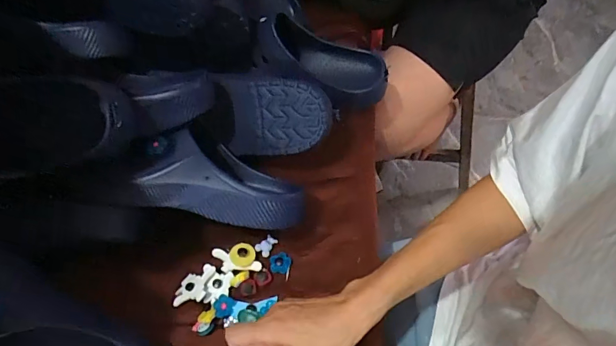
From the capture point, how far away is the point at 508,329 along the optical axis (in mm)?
424

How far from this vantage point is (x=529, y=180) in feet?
1.208

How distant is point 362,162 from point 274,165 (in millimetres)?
122

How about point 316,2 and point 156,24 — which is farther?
point 316,2

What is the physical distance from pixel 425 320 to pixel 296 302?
247mm

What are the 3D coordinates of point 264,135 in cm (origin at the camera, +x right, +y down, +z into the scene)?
(-5.4, -4.7, 51.2)

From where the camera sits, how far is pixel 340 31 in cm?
73.1

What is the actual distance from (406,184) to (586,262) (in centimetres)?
104.1

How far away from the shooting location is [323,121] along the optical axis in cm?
48.5

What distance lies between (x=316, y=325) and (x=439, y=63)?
22.67 inches

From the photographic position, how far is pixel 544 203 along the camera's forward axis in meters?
0.366

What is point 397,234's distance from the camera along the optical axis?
126.0cm

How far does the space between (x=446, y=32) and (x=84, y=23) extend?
0.583m

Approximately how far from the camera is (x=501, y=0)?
0.719 m

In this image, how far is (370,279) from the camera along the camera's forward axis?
38.2 cm

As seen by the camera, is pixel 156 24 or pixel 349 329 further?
pixel 156 24

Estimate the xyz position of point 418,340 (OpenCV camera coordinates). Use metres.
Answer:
(0.148, 0.224, 0.547)

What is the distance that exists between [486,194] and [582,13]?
5.507 feet

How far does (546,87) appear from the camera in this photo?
59.95 inches

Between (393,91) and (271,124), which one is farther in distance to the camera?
(393,91)

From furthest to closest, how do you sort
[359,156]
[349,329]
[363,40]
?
[363,40] > [359,156] > [349,329]

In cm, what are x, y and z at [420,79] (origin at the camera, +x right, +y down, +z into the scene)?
(18.8, -15.7, 68.9)

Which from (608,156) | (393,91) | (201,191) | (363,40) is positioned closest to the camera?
(608,156)
